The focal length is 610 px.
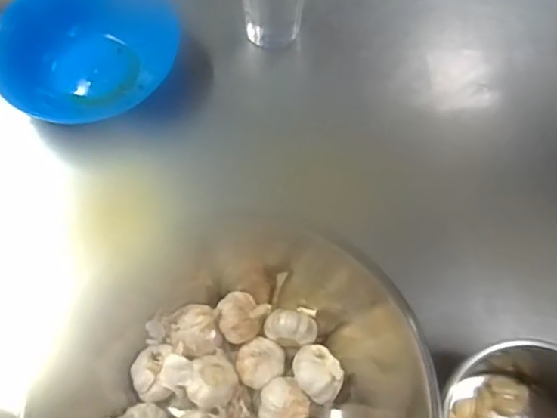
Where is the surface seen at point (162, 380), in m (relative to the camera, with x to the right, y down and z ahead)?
(-0.110, 0.161, 0.594)

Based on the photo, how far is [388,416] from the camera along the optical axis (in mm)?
554

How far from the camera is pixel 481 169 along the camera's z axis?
740 mm

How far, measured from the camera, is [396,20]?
0.839 metres

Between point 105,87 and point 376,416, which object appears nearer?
point 376,416

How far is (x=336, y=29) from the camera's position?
824 millimetres

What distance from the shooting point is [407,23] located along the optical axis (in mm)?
836

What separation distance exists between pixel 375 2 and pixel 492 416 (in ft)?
1.817

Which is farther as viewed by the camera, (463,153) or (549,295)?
(463,153)

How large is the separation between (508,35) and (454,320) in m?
0.402

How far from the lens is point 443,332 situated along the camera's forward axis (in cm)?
65.7

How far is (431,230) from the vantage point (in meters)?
0.741

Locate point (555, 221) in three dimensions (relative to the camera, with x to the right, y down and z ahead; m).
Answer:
(0.308, 0.012, 0.684)

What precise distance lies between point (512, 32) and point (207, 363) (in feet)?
1.943

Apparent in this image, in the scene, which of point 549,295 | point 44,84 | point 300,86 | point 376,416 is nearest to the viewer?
point 376,416

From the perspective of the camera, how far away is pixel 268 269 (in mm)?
690

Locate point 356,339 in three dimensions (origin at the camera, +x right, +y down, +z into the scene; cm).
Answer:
(7.9, 13.2, 63.7)

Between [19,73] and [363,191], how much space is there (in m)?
0.450

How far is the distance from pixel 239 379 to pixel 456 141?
1.299ft

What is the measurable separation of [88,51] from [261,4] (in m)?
0.226

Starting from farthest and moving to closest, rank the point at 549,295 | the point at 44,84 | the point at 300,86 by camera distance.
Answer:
the point at 300,86
the point at 44,84
the point at 549,295

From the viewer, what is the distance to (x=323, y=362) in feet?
1.919

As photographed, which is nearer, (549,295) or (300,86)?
(549,295)
